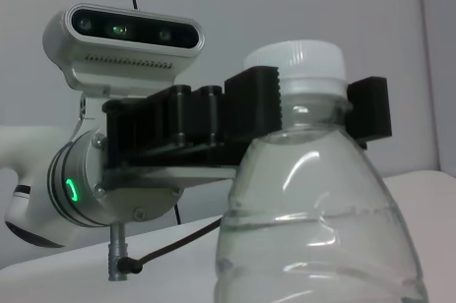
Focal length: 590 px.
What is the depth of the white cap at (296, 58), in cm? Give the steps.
Actual size ≈ 1.4 cm
Edge pixels: (295, 93), (297, 40)
Size in the image = √((297 − 295)² + (93 − 40)²) = 53 px
Distance from the camera = focal length × actual size / size in the image = 590 × 1.4 / 53 = 15.6 cm
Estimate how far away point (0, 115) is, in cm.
74.6
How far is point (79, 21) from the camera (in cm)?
28.6
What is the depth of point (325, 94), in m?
0.15
